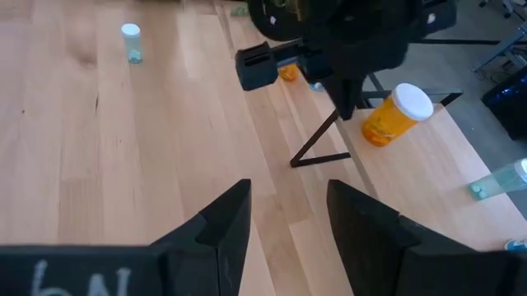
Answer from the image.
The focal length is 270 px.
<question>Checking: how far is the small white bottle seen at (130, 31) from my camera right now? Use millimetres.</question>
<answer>Roughly 414 millimetres</answer>
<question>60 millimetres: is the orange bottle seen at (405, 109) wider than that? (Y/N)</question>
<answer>N</answer>
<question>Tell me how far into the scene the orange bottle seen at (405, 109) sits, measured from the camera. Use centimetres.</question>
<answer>Roughly 26.6 centimetres</answer>
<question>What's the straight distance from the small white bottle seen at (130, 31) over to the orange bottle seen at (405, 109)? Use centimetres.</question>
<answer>Roughly 40.8 centimetres</answer>
